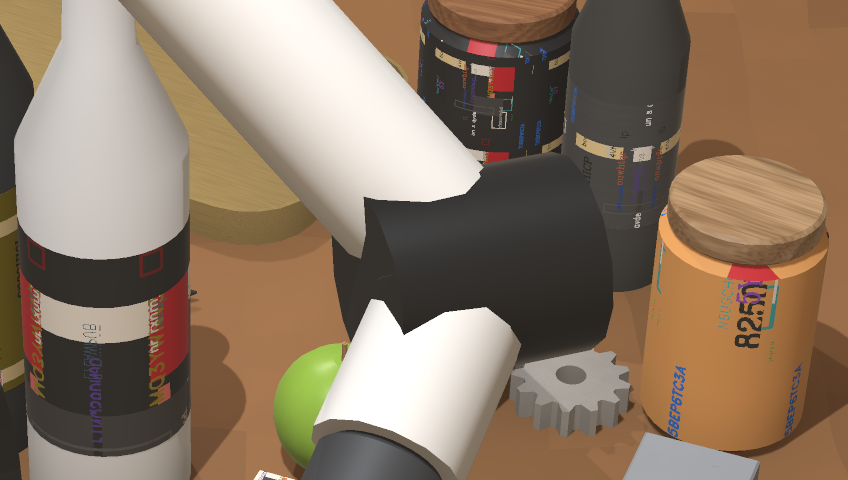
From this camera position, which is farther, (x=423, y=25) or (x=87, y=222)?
(x=423, y=25)

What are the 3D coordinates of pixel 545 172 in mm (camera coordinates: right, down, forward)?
(37, -21, 851)

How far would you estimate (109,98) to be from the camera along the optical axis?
3.845 ft

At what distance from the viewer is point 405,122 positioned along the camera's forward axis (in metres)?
0.839

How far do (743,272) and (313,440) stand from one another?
0.485m

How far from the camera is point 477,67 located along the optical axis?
1.424 metres

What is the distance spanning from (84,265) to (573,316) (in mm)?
407

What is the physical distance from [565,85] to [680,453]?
0.263m

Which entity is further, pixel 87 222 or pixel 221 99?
pixel 87 222

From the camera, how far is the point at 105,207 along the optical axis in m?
1.185

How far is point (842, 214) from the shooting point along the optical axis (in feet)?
4.995

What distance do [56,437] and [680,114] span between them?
366 millimetres

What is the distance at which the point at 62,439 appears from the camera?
126.3 cm

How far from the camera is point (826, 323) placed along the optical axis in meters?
1.439

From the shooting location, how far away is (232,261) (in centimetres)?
146.1

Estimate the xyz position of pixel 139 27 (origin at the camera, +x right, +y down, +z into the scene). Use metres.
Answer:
(-0.168, -0.126, 1.646)
